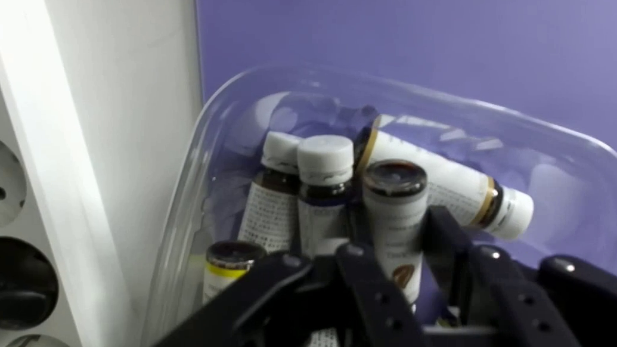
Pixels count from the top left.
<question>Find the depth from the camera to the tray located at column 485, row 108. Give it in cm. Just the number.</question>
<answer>19.4</answer>
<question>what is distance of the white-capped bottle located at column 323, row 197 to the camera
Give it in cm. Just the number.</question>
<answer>16.8</answer>
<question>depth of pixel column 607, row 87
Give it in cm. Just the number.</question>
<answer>19.1</answer>
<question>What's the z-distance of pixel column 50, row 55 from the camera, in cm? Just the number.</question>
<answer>19.6</answer>
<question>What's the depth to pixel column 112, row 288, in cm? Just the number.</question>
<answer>20.5</answer>
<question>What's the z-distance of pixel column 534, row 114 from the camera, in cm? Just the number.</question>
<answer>19.4</answer>
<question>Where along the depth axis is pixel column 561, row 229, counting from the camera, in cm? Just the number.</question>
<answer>20.1</answer>
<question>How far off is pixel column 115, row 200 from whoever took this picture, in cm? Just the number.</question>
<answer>21.1</answer>
